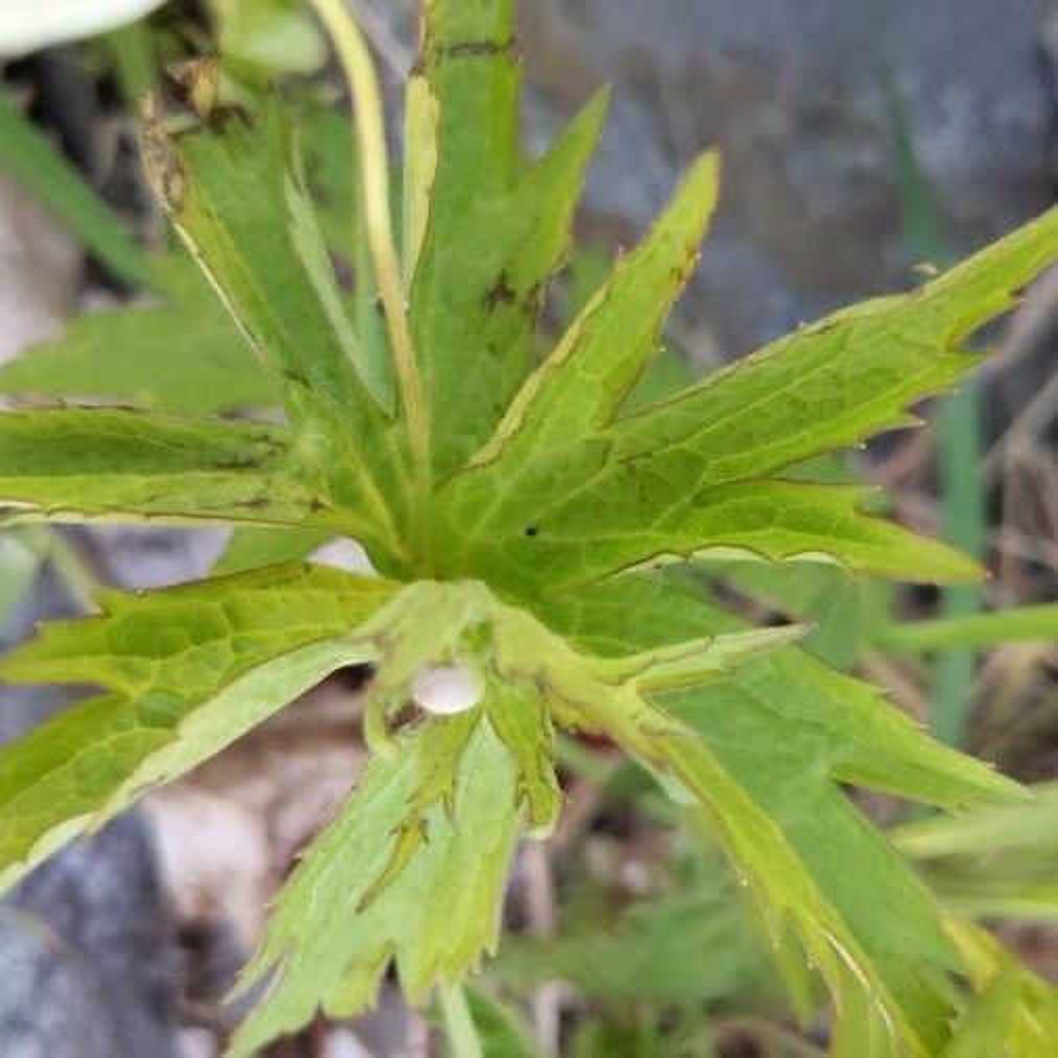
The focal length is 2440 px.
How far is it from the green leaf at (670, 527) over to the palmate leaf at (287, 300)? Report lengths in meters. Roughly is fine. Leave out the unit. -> 0.04
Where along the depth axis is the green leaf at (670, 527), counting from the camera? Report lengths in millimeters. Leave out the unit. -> 204
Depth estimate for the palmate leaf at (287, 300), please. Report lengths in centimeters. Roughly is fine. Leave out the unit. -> 21
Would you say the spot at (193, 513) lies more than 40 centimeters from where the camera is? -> no
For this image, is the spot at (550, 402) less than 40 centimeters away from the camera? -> yes
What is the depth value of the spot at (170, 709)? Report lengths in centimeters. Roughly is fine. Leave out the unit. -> 20
